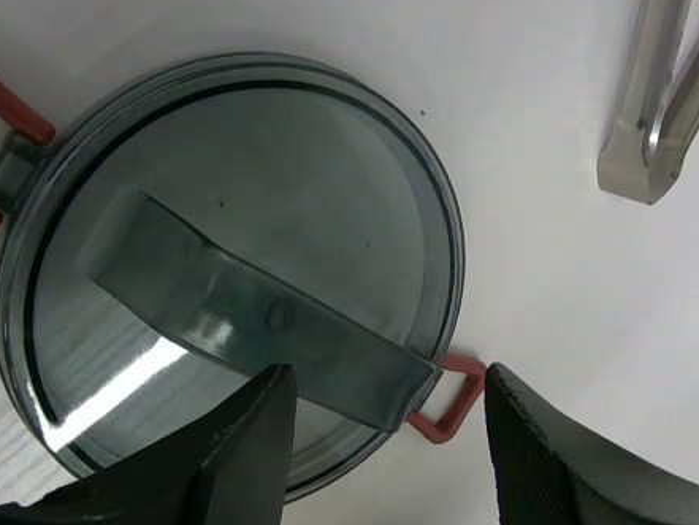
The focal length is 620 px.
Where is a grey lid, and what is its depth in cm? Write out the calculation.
Location: (257, 172)
Edges: (7, 245), (459, 295)
Size in the image = sqrt((459 - 7)^2 + (295 - 245)^2) = 455 px
Actual size: about 13.8 cm
Depth = focal length * actual size / size in the image = 620 * 13.8 / 455 = 18.8 cm
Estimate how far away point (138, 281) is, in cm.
14.2
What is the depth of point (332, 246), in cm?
20.2
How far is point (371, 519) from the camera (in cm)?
25.8
